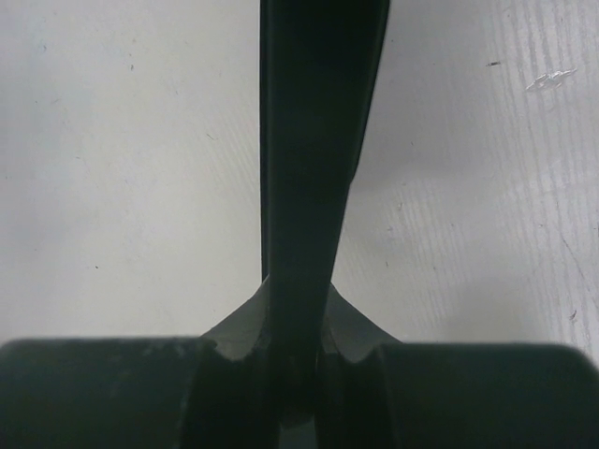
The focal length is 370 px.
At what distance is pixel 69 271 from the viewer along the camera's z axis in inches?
14.07

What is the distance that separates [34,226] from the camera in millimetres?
348

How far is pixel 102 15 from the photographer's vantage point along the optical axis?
22.8cm

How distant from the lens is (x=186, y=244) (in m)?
0.282

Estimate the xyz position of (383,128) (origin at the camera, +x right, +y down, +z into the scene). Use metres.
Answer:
(0.044, -0.053, 0.193)

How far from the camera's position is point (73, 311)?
385 mm

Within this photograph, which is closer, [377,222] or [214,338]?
[214,338]

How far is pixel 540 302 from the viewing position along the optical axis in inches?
7.88

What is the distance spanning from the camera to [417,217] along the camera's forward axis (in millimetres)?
206

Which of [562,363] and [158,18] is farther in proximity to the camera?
[158,18]

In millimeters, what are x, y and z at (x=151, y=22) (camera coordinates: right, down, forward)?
(-90, -124, 218)

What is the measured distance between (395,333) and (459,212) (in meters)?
0.095

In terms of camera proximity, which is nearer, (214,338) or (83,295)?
(214,338)

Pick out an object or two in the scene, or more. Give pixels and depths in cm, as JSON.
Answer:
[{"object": "black phone case", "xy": [314, 140], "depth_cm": 5.5}]

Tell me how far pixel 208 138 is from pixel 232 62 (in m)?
0.051

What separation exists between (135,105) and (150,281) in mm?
148

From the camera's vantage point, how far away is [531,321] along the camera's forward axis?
20.6 cm

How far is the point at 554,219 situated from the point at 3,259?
50.2cm
